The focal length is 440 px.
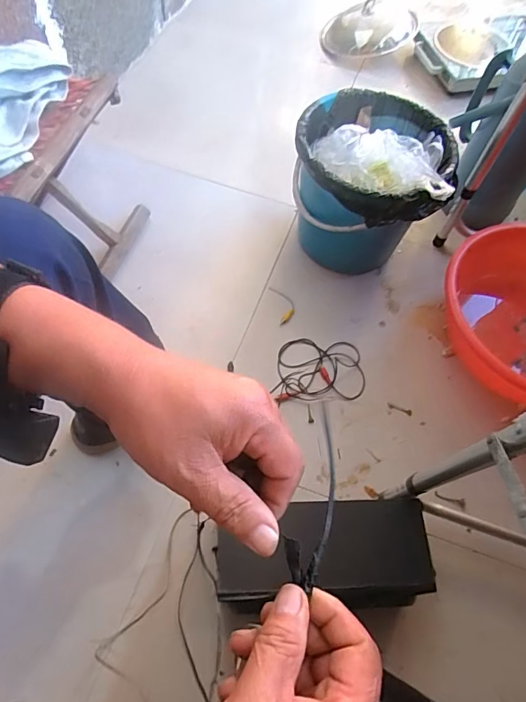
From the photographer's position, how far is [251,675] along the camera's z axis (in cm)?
20.8

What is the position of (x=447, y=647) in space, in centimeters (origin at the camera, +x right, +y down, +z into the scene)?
(26.9, 43.1, 64.6)

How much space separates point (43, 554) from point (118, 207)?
75.9cm

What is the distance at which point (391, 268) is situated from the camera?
0.93 metres

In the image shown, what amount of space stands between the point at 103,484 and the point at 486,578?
0.61m

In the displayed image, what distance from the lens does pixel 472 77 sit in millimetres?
1097

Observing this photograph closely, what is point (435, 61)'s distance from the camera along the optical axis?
1111 mm

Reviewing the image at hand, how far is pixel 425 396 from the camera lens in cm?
81.3

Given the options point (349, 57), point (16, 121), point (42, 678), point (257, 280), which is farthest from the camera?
point (349, 57)

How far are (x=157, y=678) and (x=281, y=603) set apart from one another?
18.93 inches

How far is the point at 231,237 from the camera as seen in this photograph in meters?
0.95

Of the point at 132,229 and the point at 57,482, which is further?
the point at 132,229

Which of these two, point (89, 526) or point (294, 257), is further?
point (294, 257)

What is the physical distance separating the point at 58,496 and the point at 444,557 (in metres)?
0.61

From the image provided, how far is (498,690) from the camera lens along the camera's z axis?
0.59m

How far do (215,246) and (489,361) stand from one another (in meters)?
0.58

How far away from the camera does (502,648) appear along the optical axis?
617 millimetres

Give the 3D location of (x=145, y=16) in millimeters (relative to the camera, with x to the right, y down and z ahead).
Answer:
(-310, -886, 1177)

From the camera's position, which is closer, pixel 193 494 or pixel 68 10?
pixel 193 494

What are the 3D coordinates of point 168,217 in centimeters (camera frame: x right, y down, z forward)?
(-20.7, -29.1, 97.1)

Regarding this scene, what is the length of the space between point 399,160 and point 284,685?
74.5cm

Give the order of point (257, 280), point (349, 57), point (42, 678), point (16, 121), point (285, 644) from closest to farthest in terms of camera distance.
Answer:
point (285, 644) < point (42, 678) < point (16, 121) < point (257, 280) < point (349, 57)

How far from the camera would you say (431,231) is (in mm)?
980
